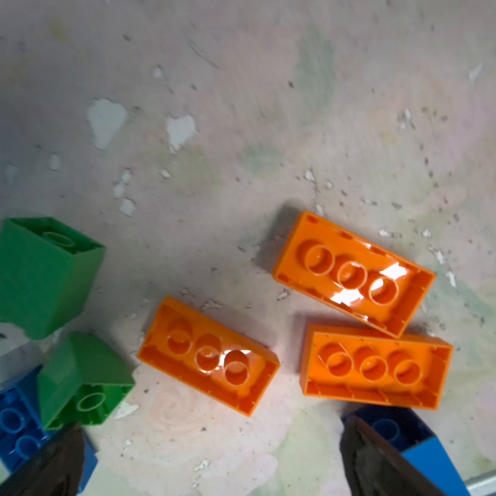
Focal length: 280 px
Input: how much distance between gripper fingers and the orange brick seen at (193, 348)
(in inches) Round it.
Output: About 2 in
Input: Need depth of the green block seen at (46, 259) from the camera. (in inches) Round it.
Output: About 4 in
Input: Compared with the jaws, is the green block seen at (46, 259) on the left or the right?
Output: Left
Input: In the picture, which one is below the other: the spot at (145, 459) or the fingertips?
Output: The spot at (145, 459)
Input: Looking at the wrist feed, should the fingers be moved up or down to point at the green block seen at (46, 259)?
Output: Up
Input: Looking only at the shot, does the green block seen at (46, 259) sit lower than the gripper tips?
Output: No
